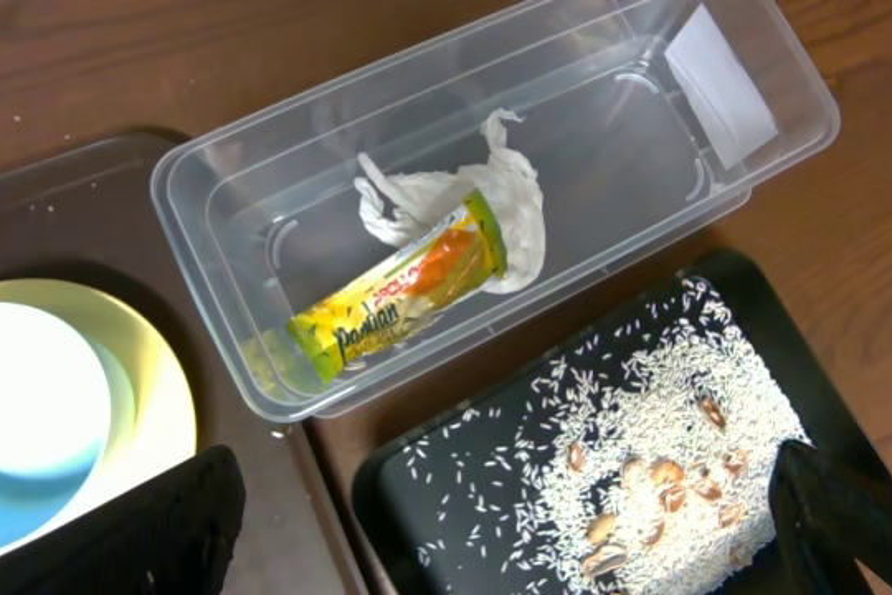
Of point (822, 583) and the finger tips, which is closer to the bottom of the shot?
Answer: point (822, 583)
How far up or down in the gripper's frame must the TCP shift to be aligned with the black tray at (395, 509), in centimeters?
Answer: down: 17.5 cm
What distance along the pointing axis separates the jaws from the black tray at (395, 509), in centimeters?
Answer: 16.2 cm
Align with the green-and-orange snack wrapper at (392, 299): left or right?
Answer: left
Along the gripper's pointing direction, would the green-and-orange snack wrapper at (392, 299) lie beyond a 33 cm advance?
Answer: no
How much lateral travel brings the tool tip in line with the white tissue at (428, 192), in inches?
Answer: left: 1.6 in
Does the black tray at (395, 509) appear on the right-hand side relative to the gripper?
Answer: no
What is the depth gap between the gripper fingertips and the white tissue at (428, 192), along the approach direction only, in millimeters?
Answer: 244 mm
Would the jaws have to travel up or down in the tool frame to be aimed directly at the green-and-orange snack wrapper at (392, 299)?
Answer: down
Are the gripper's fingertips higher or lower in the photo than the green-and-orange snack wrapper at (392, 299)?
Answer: lower
